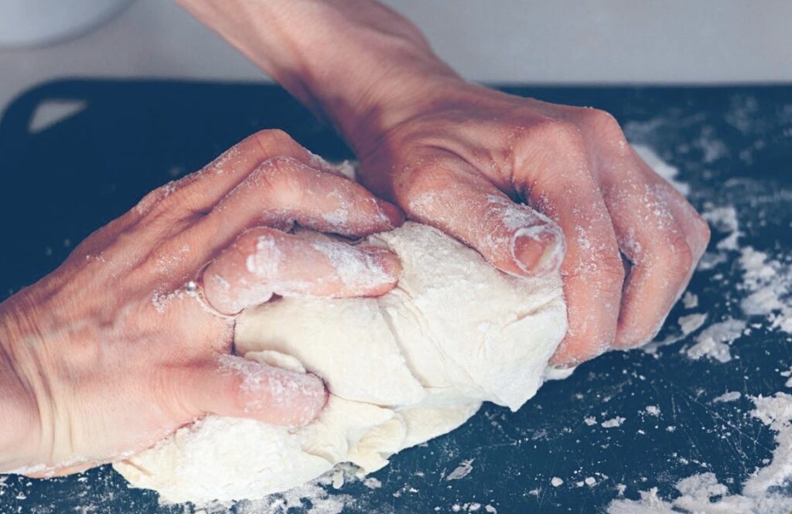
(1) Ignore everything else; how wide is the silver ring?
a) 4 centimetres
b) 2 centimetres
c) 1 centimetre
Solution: b)
